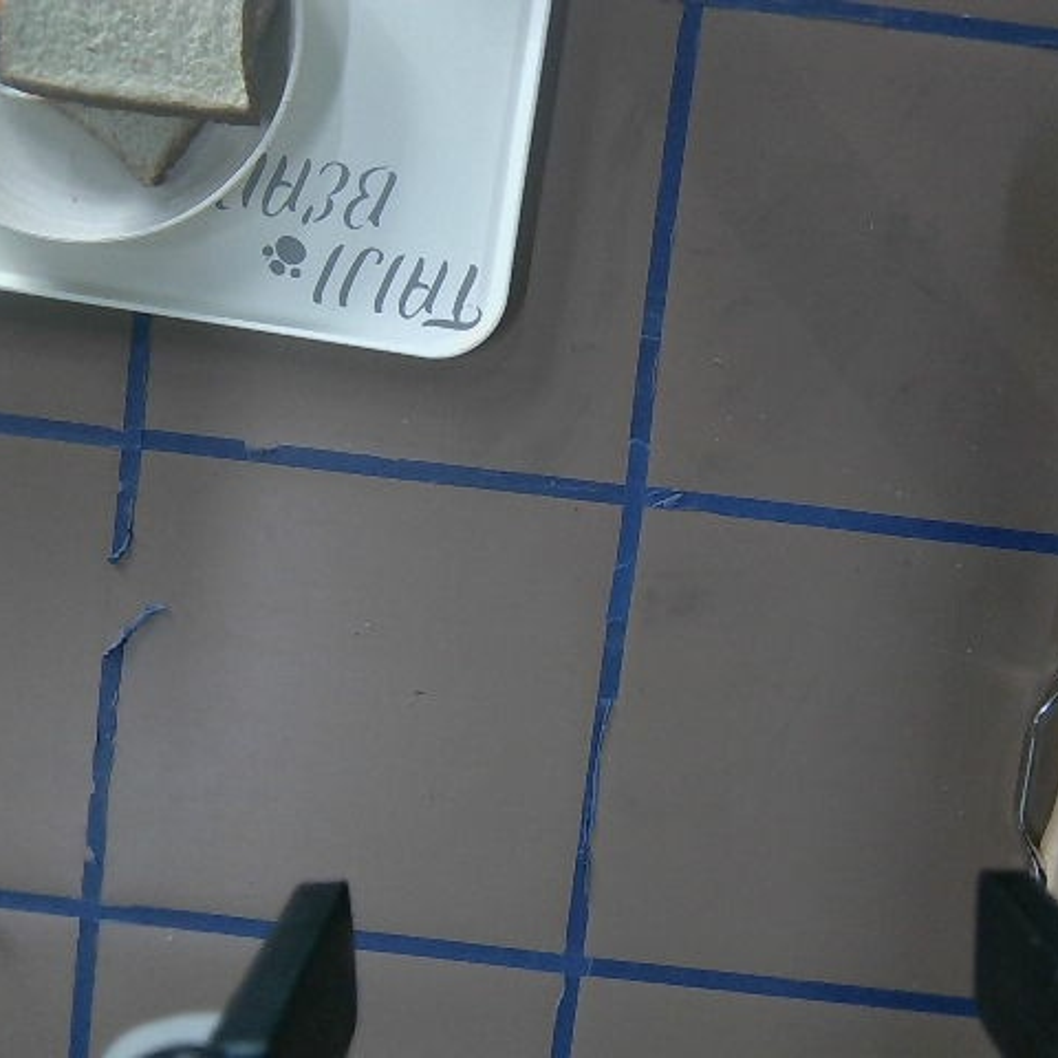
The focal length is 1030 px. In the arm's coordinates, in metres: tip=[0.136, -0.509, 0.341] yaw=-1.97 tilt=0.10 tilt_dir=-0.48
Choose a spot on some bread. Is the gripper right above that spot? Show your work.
Bread: at (139, 49)
Going straight down, the gripper lands at: (604, 638)
Offset right in the image ≈ -0.195 m
Offset up in the image ≈ 0.266 m
Image right, in the arm's axes = (cos(yaw), sin(yaw)) = (cos(-1.97), sin(-1.97)) = (-0.389, -0.921)
Image up, in the arm's axes = (-sin(yaw), cos(yaw)) = (0.921, -0.389)
Move = offset right * image right + offset up * image up = -0.195 * (-0.389, -0.921) + 0.266 * (0.921, -0.389) = (0.321, 0.076) m
New position = tip + move = (0.136, -0.509) + (0.321, 0.076) = (0.457, -0.433) m
Length of the move = sqrt(0.321^2 + 0.076^2) = 0.330 m
Lined up (within 0.02 m)? 0.330 >= 0.02, so no
